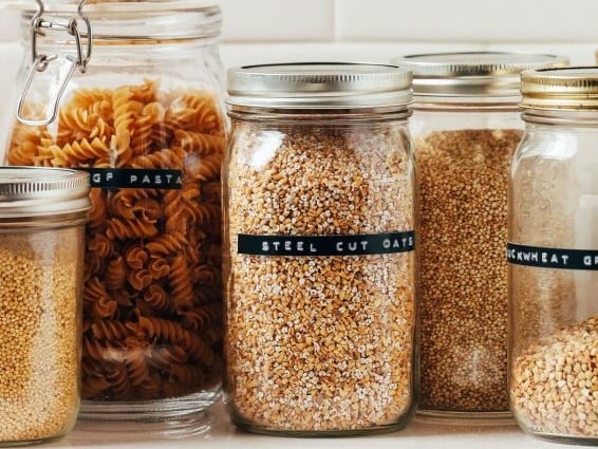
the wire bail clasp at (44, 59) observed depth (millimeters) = 922
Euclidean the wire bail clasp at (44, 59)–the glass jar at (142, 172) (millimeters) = 83
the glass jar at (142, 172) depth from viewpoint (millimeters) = 892
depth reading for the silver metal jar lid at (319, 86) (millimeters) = 858
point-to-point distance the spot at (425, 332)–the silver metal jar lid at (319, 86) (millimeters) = 144
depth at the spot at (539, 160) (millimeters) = 864
